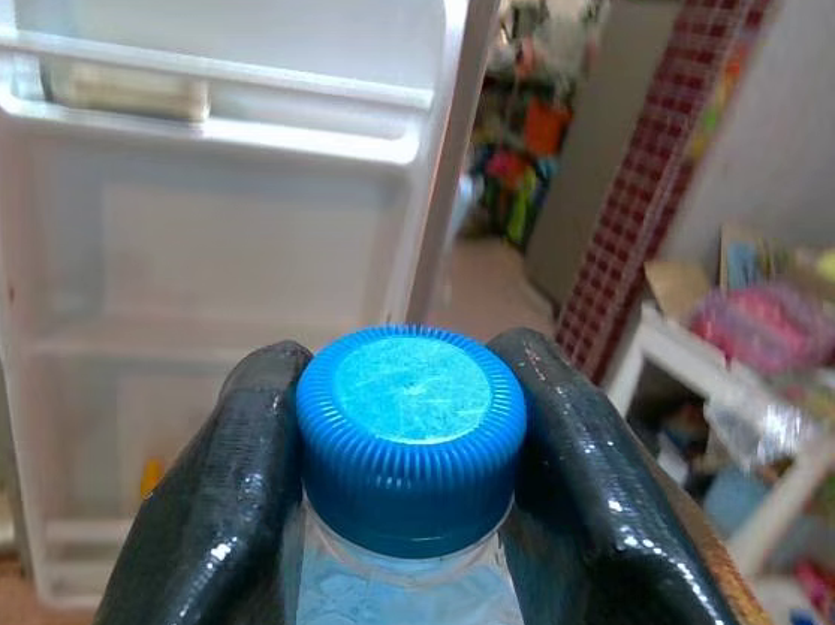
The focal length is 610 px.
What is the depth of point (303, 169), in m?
0.514
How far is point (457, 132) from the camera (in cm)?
51.0
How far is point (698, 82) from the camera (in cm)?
123.5
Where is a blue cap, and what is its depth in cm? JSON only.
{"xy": [410, 408], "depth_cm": 7.2}
